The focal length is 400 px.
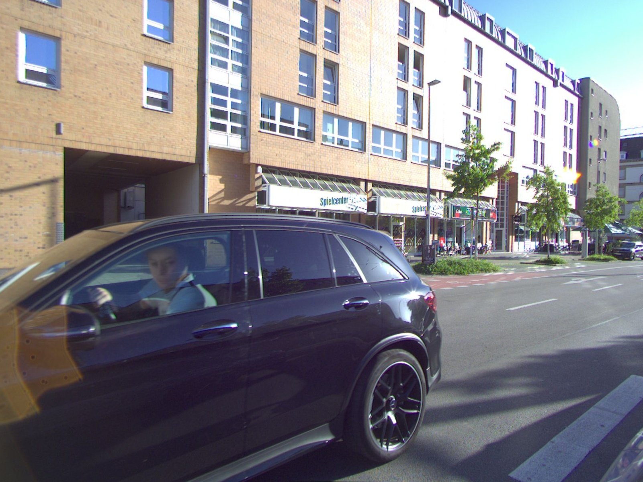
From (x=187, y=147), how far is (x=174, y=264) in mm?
16238

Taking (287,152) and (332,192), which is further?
(332,192)

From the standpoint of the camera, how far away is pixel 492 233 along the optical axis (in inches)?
1424

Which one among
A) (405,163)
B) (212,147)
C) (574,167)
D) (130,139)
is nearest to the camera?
(130,139)

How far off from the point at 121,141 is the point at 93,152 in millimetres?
1431

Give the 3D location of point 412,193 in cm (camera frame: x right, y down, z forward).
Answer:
(609, -304, 2657)

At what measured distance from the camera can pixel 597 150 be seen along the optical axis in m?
47.7

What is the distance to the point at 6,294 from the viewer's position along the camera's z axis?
103 inches

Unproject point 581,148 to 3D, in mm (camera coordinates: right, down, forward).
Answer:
(30399, -10392, 45989)

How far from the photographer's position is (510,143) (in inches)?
1532

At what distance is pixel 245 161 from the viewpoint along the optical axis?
19180 mm

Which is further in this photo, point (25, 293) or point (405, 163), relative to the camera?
point (405, 163)

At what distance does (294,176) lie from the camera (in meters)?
20.7

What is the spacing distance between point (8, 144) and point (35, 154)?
0.76 metres

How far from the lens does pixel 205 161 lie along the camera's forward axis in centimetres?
1739

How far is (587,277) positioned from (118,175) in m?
23.8

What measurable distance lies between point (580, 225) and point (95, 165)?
43.3 m

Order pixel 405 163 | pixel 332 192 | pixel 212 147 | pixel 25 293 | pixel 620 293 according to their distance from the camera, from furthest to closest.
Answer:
pixel 405 163 → pixel 332 192 → pixel 212 147 → pixel 620 293 → pixel 25 293

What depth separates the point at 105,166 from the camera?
1949cm

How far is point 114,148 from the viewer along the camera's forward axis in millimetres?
15243

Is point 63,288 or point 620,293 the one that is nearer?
point 63,288

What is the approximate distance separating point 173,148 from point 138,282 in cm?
1466

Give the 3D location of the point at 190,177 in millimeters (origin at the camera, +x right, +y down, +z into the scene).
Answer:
(-5929, -2779, 18211)
